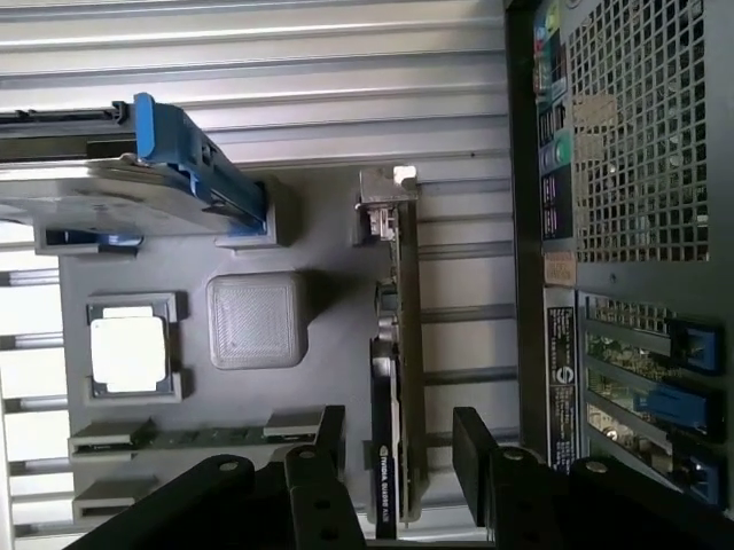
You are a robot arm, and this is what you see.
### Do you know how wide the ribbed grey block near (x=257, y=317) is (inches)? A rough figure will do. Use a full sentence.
Width-wise, the ribbed grey block near (x=257, y=317) comes in at 1 in.

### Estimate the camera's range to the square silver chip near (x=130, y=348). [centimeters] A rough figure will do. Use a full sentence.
Measured from the camera, the square silver chip near (x=130, y=348) is 26 cm away.

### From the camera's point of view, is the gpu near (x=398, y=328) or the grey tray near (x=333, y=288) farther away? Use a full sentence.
Of the two, the grey tray near (x=333, y=288) and the gpu near (x=398, y=328), the farther is the grey tray.

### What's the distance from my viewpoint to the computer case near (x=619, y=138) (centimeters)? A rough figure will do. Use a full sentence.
Measured from the camera, the computer case near (x=619, y=138) is 18 cm away.

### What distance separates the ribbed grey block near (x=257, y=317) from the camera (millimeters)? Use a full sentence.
Seen from the camera, the ribbed grey block near (x=257, y=317) lies at a depth of 135 mm.

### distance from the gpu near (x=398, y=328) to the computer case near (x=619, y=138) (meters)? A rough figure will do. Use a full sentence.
distance from the gpu near (x=398, y=328) to the computer case near (x=619, y=138) is roughly 0.12 m

